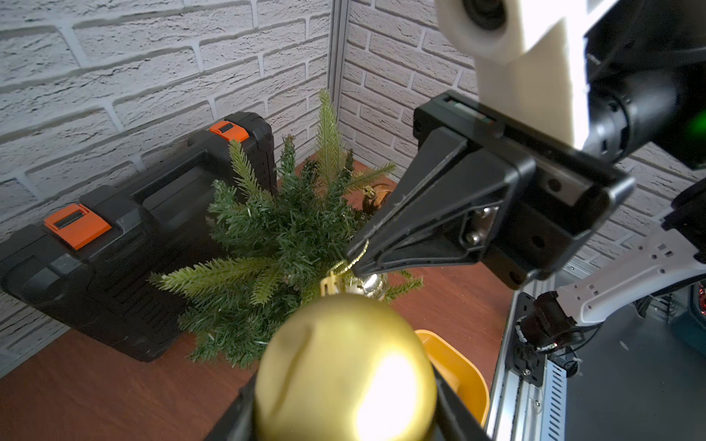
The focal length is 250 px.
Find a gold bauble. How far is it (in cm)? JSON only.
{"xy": [346, 384], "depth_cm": 6.4}
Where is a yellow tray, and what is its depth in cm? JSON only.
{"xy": [457, 369], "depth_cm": 48.0}
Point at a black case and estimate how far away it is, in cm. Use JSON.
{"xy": [86, 285], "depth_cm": 26.6}
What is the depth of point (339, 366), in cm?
6.7
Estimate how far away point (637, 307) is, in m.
0.655
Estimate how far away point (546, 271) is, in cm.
13.3
